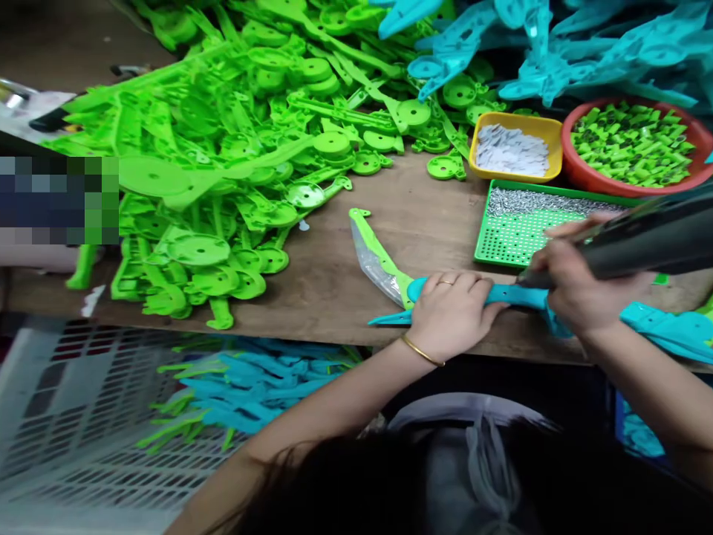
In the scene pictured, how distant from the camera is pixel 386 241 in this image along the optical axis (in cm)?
33.7

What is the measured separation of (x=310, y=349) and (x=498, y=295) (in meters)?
0.70

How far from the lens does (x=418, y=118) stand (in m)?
0.31

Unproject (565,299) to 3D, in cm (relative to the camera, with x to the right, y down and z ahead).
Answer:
(13.8, 3.0, 12.7)

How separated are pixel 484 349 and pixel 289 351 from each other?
737 mm

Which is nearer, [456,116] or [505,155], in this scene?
[505,155]

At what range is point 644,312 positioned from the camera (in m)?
0.19

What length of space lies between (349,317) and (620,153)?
0.46 metres

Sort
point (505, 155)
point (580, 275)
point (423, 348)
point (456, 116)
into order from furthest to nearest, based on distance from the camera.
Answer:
point (456, 116)
point (505, 155)
point (423, 348)
point (580, 275)

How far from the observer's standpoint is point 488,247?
27.9 cm

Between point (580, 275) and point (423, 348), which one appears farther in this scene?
point (423, 348)

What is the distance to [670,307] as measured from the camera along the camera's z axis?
193 mm

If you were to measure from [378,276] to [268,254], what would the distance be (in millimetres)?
151

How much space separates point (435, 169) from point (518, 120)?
0.456ft

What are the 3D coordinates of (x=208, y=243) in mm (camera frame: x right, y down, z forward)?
(-145, -34, 339)

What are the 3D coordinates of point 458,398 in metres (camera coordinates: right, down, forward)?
(0.136, 0.244, 0.312)

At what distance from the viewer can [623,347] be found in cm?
12.9

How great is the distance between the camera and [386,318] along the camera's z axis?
0.29 meters

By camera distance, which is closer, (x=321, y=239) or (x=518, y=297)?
(x=518, y=297)

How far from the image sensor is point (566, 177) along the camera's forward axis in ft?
0.81

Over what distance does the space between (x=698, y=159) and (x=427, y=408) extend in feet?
1.87

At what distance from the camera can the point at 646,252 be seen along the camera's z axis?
7.7cm

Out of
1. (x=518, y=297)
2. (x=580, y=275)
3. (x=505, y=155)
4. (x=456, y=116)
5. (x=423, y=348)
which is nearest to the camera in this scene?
(x=580, y=275)
